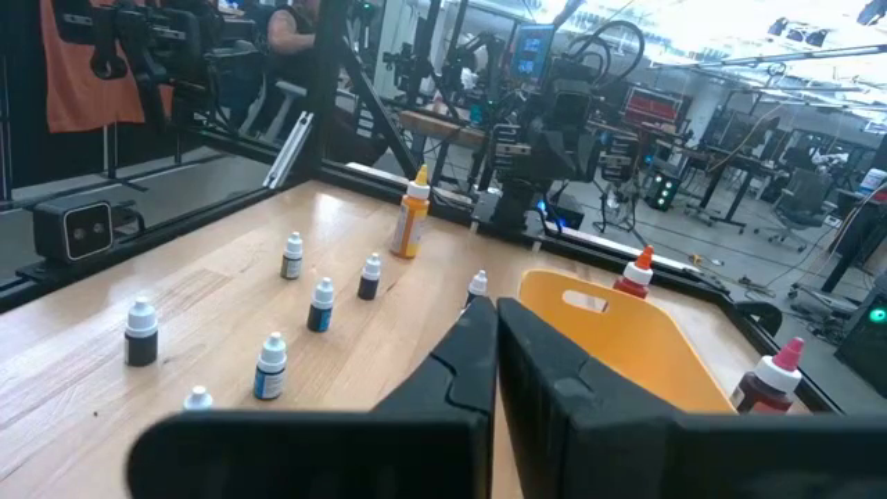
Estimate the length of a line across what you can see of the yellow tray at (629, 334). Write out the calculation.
True size ≈ 18.5 cm
Opposite edges: (525, 272), (720, 389)
Apparent size = √((720 - 525)² + (389 - 272)²) = 227 px
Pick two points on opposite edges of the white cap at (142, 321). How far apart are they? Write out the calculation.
True size ≈ 2.6 cm
Opposite edges: (142, 297), (142, 337)
Apparent size = 337 - 297 = 40 px
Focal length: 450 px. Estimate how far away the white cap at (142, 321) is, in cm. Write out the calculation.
Depth = focal length × true size / apparent size = 450 × 2.6 / 40 = 29.2 cm
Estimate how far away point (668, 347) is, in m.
0.399
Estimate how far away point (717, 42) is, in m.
3.670
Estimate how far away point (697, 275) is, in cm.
78.2
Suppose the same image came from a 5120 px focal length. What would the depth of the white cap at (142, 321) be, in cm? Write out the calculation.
Depth = focal length × true size / apparent size = 5120 × 2.6 / 40 = 332.8 cm
